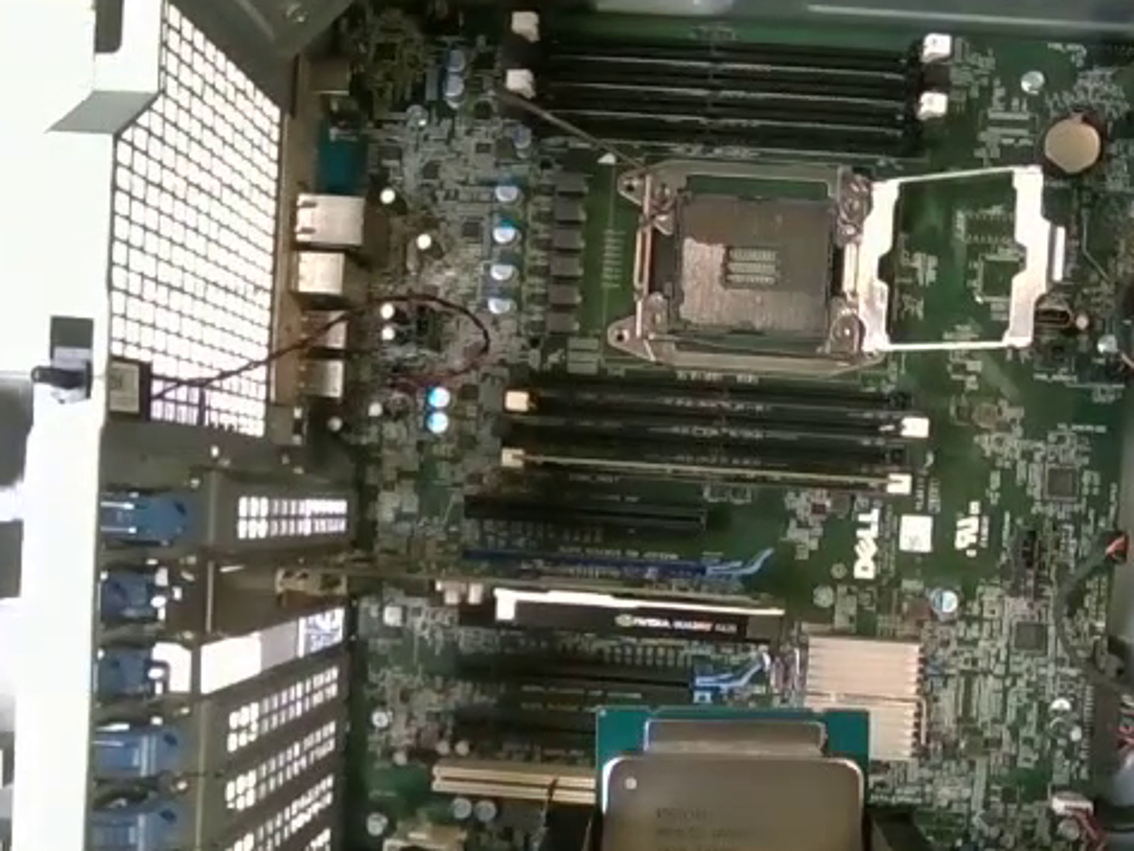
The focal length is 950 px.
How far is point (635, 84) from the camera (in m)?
0.349
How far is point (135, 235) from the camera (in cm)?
24.1
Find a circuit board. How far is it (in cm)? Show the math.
Location: (807, 515)
Edge pixels: (348, 430), (1121, 448)
Size in the image = sqrt((1121 - 348)^2 + (448 - 430)^2) = 773 px
Actual size ≈ 29.1 cm
Distance from the camera = focal length * actual size / size in the image = 950 * 29.1 / 773 = 35.8 cm
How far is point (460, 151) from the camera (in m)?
0.354
